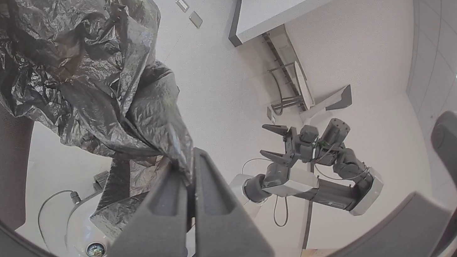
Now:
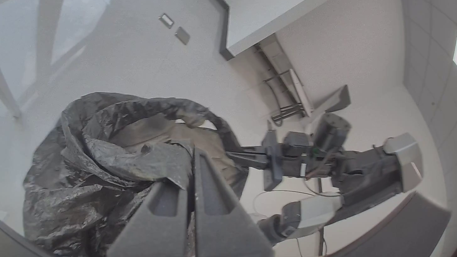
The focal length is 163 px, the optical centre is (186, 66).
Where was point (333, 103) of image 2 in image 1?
[334, 101]
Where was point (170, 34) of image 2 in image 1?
[184, 17]
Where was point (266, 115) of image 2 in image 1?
[267, 103]
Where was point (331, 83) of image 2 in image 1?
[335, 81]
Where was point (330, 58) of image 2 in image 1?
[336, 56]
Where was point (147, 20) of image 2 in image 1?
[165, 3]
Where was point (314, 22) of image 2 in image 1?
[323, 19]
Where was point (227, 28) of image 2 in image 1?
[238, 16]
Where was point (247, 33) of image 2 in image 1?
[256, 22]
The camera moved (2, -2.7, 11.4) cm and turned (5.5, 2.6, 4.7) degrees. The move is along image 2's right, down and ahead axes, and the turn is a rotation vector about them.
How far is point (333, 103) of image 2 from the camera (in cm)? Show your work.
Same point in image 1: (334, 101)
Lens distortion: too large to triangulate
Estimated depth: about 264.9 cm
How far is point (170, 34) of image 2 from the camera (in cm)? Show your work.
Same point in image 1: (184, 17)
Lens distortion: small
With the camera's turn undone = (184, 17) rotated by (-5.5, -2.6, -4.7) degrees = (173, 34)
Shift in x = 173 - 170 = 3 px, too small to triangulate
Estimated depth: about 114.2 cm
